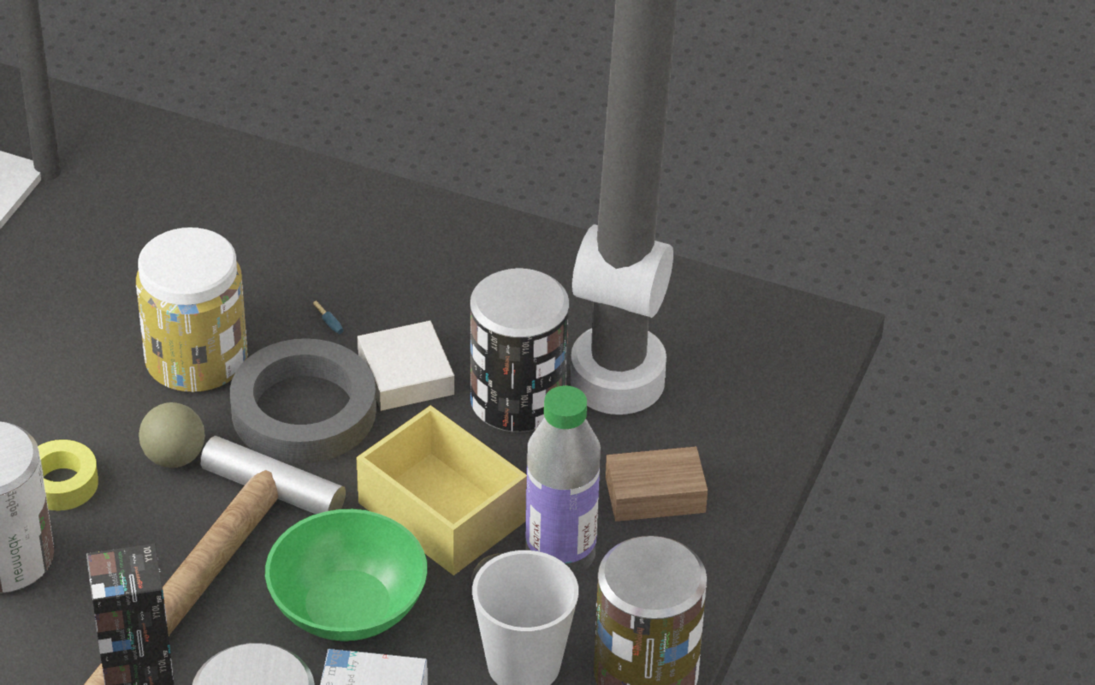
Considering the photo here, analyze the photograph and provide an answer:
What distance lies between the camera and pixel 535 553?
6.527 feet

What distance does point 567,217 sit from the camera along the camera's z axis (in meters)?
3.328

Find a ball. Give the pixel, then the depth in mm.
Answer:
[171, 435], 2118 mm

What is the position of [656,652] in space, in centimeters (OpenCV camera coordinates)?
(7.4, 21.1, 194.2)

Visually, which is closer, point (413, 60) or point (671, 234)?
point (671, 234)

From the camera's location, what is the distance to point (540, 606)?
6.612 feet

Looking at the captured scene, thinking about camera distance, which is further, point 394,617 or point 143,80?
point 143,80

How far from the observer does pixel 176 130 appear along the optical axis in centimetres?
243.4

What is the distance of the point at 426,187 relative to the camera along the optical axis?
2387 mm

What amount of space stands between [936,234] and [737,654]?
687 millimetres

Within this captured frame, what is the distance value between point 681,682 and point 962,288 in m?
1.365

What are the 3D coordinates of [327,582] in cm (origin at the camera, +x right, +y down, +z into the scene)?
(-16.0, 17.4, 206.8)

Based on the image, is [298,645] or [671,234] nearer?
[298,645]

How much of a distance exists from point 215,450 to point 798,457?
0.442 metres

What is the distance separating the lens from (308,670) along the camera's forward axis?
1.973 meters

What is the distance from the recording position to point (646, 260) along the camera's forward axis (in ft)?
6.926

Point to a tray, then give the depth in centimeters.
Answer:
(443, 488), 213.8 centimeters

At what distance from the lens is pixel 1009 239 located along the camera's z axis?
10.877 feet

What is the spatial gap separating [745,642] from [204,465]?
892 mm
